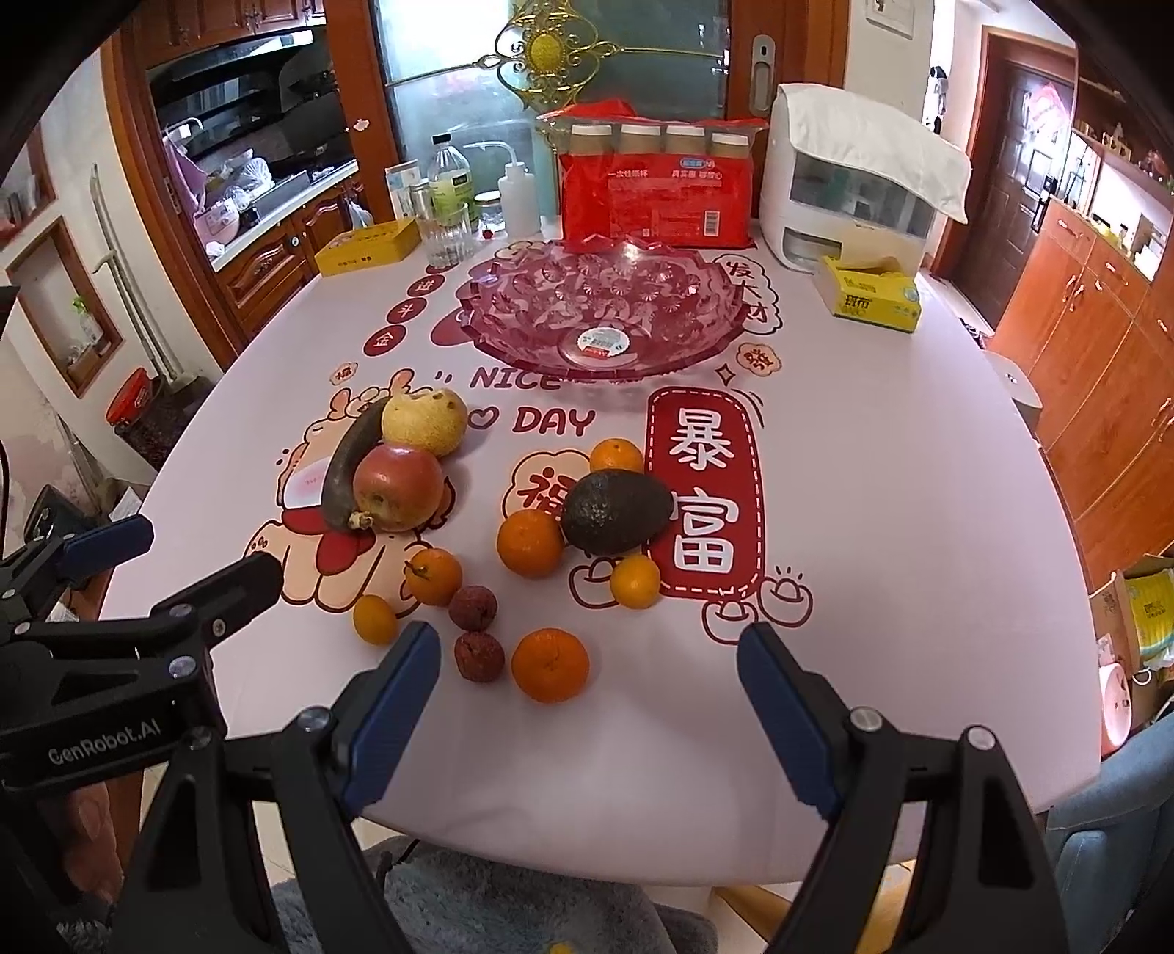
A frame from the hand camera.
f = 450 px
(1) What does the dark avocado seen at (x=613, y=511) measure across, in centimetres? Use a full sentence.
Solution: The real-world width of the dark avocado seen at (x=613, y=511) is close to 7.5cm.
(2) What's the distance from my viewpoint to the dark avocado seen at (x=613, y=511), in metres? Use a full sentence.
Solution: The distance between the lens and the dark avocado seen at (x=613, y=511) is 0.280m.
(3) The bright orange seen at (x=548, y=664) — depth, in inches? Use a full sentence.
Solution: The camera sees the bright orange seen at (x=548, y=664) at a depth of 9.5in.
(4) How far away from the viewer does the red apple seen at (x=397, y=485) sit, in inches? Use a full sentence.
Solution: The red apple seen at (x=397, y=485) is at a depth of 11.6in.
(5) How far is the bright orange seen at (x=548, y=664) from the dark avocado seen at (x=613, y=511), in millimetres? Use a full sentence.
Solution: The distance from the bright orange seen at (x=548, y=664) to the dark avocado seen at (x=613, y=511) is 102mm.
